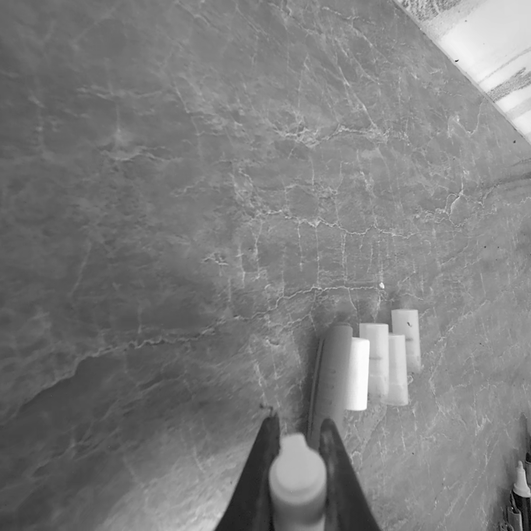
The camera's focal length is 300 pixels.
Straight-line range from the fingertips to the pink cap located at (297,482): 2.7 cm.
